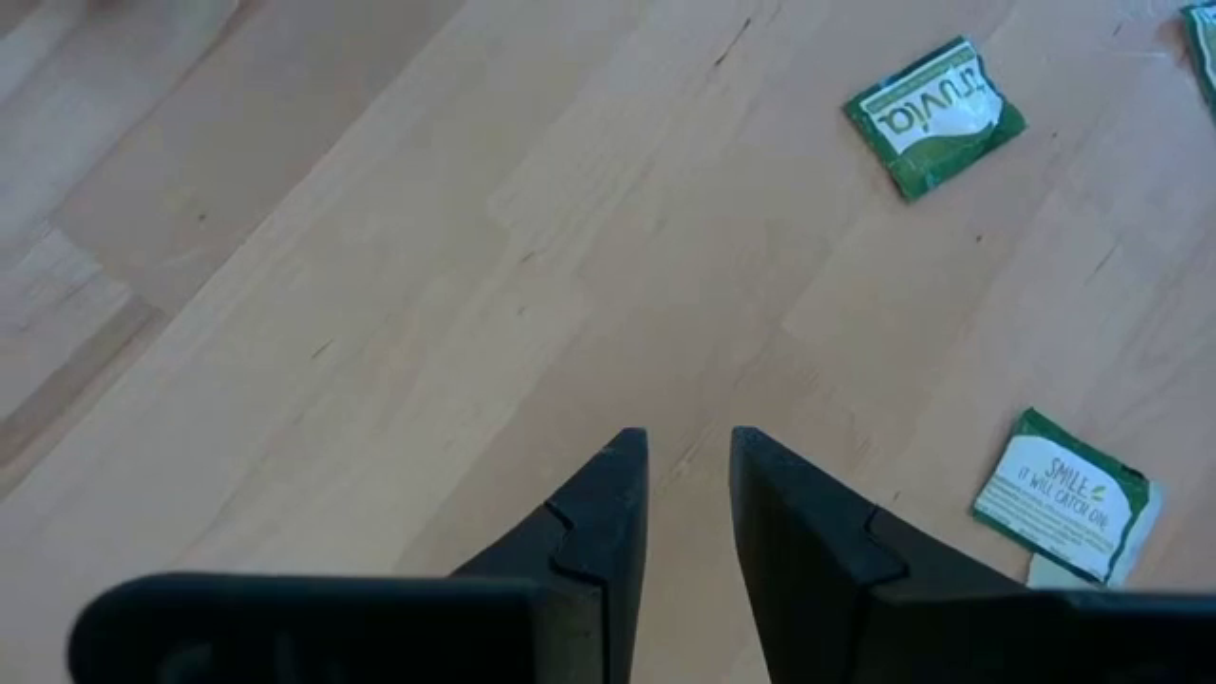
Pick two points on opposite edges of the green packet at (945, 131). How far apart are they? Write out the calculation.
Physical span ~ 3.9 cm
Opposite edges: (904, 69), (968, 166)
Span in the image = sqrt((968 - 904)**2 + (166 - 69)**2) = 116 px
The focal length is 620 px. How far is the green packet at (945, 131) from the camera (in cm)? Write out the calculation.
Depth = focal length * physical span / span in the image = 620 * 3.9 / 116 = 20.8 cm
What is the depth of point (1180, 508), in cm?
19.4
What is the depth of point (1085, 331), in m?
0.20
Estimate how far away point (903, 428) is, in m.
0.19
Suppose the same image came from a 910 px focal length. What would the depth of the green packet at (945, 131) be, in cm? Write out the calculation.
Depth = focal length * physical span / span in the image = 910 * 3.9 / 116 = 30.6 cm
